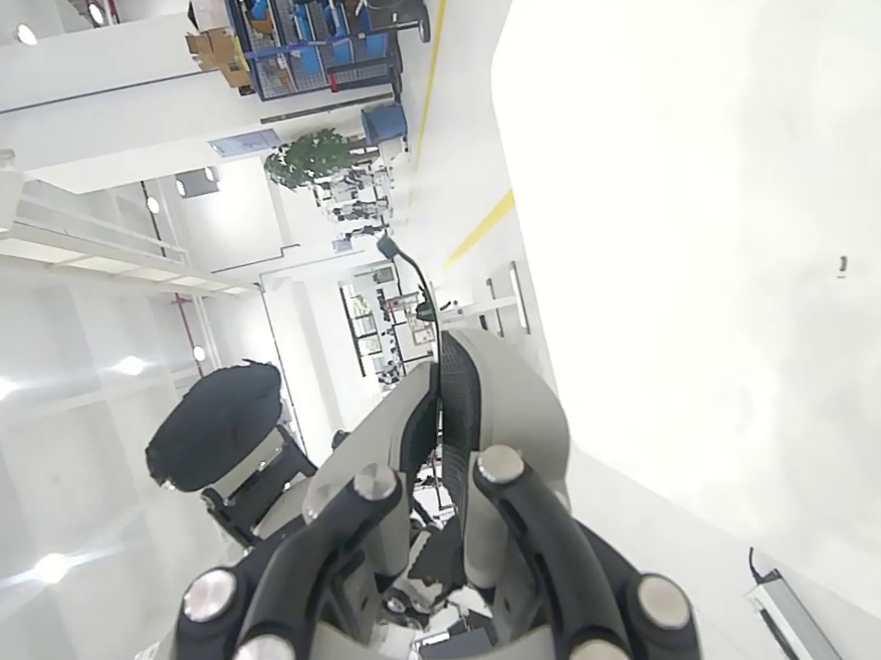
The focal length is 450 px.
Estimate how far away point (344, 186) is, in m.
6.04
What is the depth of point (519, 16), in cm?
52.3
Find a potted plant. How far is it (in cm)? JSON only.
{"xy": [319, 154], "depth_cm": 510.6}
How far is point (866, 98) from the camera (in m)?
0.21
